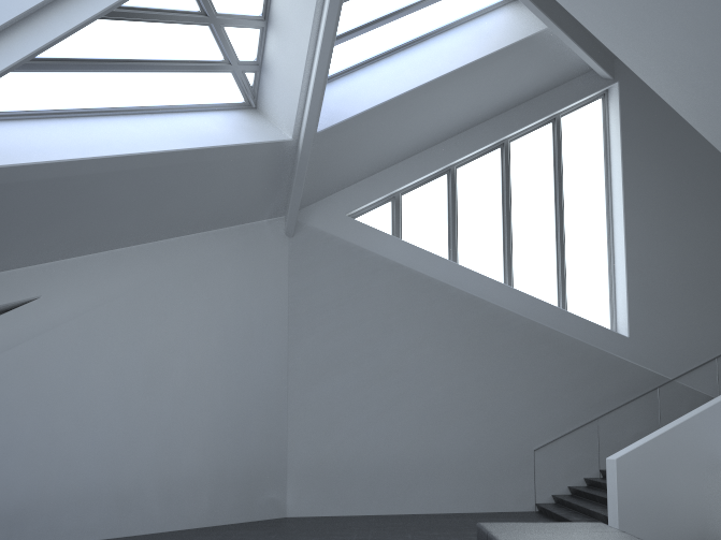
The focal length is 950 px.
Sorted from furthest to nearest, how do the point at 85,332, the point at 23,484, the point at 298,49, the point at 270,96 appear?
the point at 270,96 → the point at 298,49 → the point at 85,332 → the point at 23,484

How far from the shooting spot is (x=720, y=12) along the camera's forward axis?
10.5 meters

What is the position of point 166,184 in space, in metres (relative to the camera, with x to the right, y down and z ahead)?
(-3.15, -1.39, 15.51)

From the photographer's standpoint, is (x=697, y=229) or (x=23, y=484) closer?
(x=23, y=484)

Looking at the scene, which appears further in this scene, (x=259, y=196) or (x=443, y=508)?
(x=443, y=508)

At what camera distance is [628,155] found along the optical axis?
71.1 ft

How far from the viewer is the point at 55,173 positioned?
43.8 ft

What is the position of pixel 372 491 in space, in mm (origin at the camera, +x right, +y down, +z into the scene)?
(236, 4430, 18909)

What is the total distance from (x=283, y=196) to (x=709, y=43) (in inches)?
366

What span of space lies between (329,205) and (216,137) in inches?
160

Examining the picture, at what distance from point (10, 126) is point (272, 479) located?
833 centimetres

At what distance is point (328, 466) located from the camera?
1878 centimetres

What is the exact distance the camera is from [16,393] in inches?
534

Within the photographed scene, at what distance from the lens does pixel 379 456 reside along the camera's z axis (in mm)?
19065

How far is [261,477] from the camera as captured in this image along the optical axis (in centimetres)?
1790

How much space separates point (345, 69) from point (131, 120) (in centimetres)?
509

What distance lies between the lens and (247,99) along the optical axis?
691 inches

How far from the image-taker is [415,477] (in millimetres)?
19184

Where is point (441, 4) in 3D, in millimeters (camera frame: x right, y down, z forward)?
(1582, -5204, 18937)

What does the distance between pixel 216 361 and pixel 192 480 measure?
2172 millimetres

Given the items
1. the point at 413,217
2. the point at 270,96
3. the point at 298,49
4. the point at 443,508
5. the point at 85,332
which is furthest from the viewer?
the point at 413,217

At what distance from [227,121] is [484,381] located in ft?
25.0
